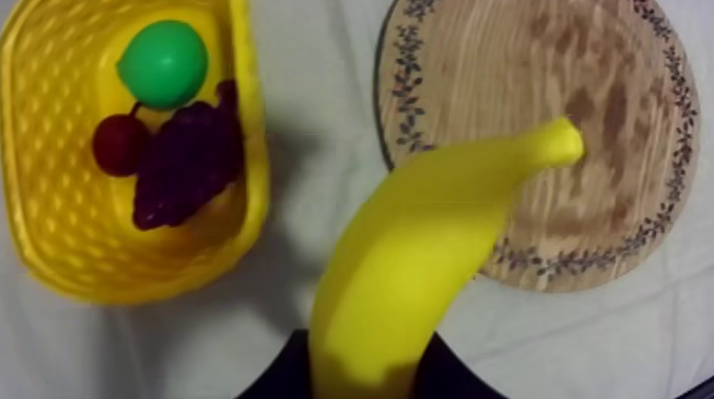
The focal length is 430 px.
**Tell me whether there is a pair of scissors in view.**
No, there isn't

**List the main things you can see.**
Banana, basket, toy fruits, round board, pale cloth

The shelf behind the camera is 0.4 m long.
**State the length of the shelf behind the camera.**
The shelf is 0.4 m long.

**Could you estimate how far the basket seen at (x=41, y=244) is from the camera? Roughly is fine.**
Around 24 cm.

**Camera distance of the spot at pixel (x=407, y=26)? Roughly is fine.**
Around 31 cm.

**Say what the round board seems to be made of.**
It seems to be made of wood.

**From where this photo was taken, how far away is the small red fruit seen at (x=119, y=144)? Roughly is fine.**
Around 28 cm.

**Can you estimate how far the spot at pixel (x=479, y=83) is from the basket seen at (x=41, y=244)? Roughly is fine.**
Around 35 cm.

